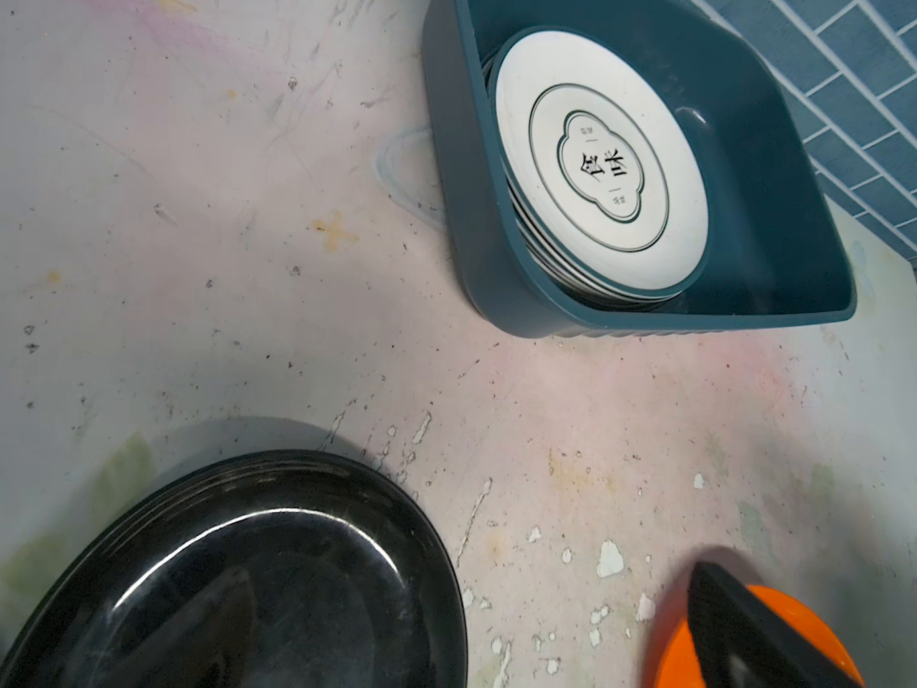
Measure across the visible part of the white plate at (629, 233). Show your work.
Real size: about 17.4 cm
Opposite edges: (522, 38), (678, 291)
Apparent size = sqrt((678 - 522)^2 + (291 - 38)^2) = 297 px
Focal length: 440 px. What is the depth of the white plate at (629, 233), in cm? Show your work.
Depth = focal length * real size / apparent size = 440 * 17.4 / 297 = 25.8 cm
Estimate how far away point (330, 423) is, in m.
0.205
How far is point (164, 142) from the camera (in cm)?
20.5
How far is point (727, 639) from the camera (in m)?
0.078
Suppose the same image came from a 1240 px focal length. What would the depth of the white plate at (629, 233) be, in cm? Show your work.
Depth = focal length * real size / apparent size = 1240 * 17.4 / 297 = 72.6 cm
